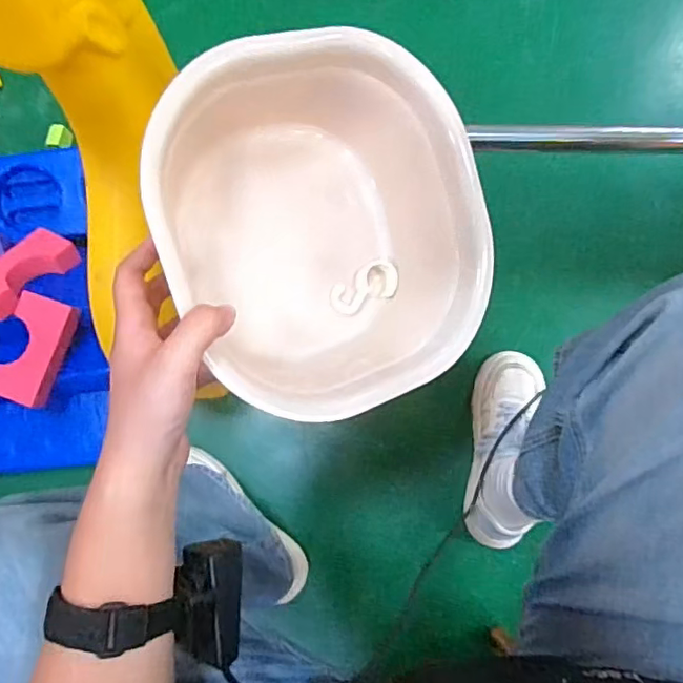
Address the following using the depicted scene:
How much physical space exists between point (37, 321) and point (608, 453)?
734 mm

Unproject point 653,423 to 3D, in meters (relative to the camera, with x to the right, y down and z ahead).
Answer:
(0.217, 0.057, 0.425)

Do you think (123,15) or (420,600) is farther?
(420,600)

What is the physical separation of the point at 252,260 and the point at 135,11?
0.258m

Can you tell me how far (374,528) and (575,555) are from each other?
18.98 inches

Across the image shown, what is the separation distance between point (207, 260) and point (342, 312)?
11.6 centimetres

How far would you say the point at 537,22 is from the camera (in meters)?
0.989

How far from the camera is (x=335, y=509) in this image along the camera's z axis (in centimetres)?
93.1

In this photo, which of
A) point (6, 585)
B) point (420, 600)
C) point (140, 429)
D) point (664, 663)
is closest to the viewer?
point (140, 429)

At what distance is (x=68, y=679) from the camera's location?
320mm

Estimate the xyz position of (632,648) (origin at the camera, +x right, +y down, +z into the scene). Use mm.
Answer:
(206, 218, 434)

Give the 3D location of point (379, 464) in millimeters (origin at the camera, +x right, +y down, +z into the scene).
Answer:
(59, 189, 937)

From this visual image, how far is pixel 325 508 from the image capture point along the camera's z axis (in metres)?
0.931

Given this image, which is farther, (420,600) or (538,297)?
(538,297)

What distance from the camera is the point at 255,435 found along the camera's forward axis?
0.934m

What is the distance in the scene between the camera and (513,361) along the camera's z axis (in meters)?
0.854

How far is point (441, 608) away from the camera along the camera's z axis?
850mm

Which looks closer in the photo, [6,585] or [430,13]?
[6,585]

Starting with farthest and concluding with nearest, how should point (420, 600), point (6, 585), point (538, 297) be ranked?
point (538, 297) > point (420, 600) > point (6, 585)

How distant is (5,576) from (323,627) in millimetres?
611

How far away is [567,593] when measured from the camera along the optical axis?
47.7 cm

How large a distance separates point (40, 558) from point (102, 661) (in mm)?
94

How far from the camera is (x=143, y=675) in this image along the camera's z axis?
33.7cm
